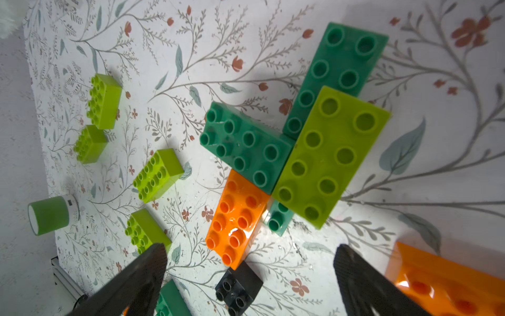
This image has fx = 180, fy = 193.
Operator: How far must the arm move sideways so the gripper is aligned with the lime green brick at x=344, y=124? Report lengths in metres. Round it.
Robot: Right: 0.04 m
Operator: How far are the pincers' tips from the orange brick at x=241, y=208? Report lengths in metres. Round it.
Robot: 0.04 m
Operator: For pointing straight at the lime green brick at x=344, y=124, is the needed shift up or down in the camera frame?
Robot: Up
